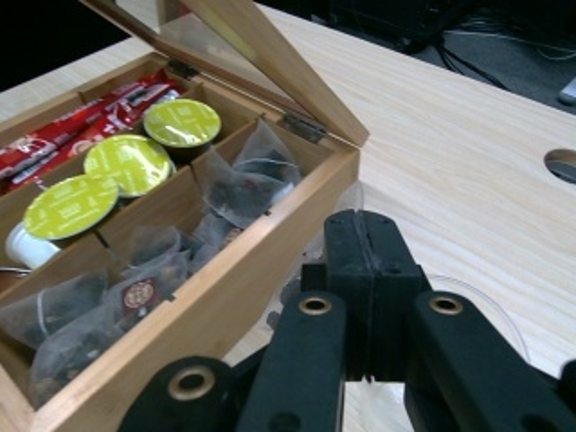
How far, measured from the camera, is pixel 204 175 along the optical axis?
10.81 inches

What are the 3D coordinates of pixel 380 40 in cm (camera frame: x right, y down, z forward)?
(42.5, -80.3, 175.3)

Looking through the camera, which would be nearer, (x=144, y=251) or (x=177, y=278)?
(x=177, y=278)

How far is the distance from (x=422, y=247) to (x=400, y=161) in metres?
0.100

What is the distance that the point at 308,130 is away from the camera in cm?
28.0

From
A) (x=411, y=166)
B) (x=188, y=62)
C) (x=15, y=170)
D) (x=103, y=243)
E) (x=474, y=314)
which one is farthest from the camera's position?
(x=411, y=166)

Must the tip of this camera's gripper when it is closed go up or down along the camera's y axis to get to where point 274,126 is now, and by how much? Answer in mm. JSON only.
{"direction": "up", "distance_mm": 72}

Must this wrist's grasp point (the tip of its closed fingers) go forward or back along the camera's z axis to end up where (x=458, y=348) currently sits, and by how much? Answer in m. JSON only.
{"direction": "back", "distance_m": 0.053}

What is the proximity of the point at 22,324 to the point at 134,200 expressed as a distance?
3.68 inches

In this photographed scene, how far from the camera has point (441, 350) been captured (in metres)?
0.059

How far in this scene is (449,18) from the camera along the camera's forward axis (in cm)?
173.7

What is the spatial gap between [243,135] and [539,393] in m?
0.258

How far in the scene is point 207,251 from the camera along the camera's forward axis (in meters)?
0.257

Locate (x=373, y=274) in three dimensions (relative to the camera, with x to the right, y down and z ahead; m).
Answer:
(0.018, 0.012, 0.079)

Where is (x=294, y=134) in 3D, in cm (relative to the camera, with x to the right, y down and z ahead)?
(0.5, -5.9, 28.1)

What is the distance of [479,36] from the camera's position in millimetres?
1806

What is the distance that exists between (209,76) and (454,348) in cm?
31.7

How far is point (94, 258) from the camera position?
23.8cm

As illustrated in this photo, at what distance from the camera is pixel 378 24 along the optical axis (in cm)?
168.8

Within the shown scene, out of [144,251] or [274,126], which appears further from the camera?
[274,126]

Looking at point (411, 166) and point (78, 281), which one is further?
point (411, 166)

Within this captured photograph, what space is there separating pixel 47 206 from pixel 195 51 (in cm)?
15.9

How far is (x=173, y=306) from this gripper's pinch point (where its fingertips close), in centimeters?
11.8

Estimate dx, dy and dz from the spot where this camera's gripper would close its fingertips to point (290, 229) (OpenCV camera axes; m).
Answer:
(-0.016, 0.002, 0.128)

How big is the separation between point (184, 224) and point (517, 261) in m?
0.247

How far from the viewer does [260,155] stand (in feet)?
0.885

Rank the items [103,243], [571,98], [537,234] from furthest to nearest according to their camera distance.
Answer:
[571,98] > [537,234] > [103,243]
